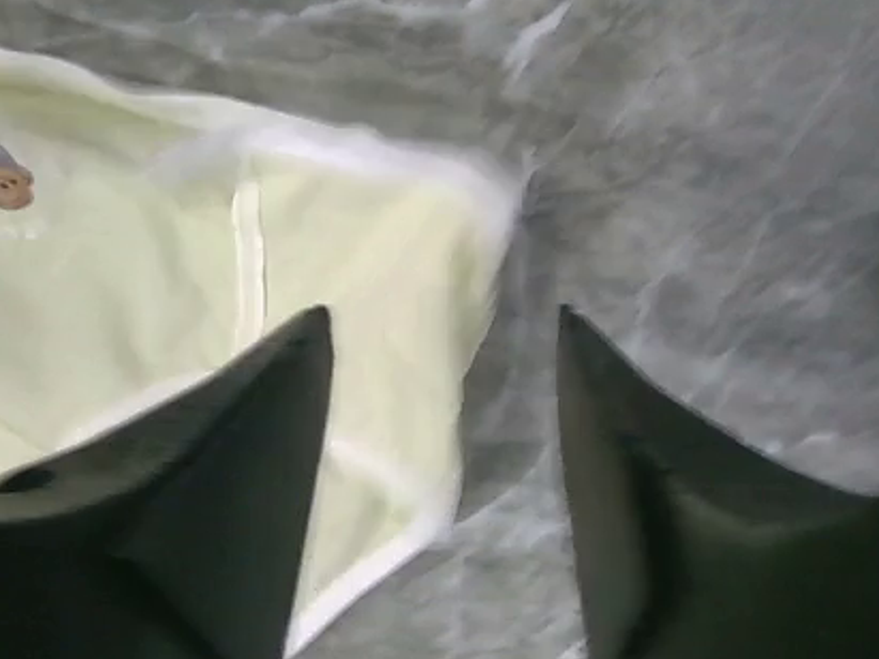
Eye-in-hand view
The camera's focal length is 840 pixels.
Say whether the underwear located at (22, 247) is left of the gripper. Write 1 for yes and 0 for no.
1
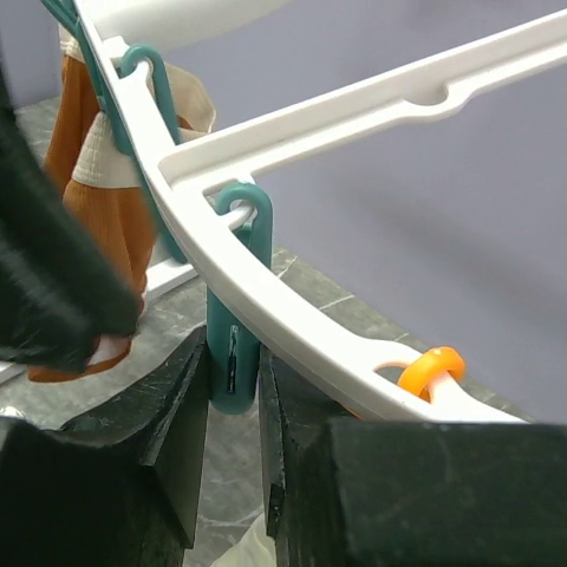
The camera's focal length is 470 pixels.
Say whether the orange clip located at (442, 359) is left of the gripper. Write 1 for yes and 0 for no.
0
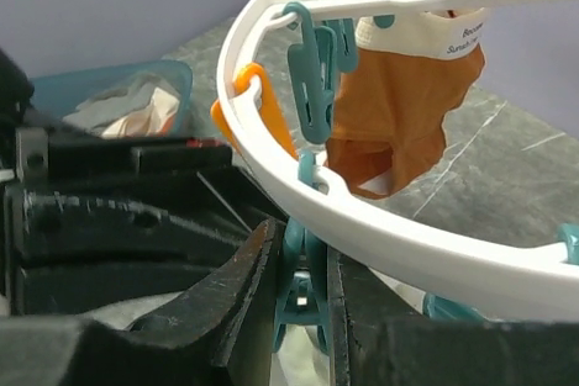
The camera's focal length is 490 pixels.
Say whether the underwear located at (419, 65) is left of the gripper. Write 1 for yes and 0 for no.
0
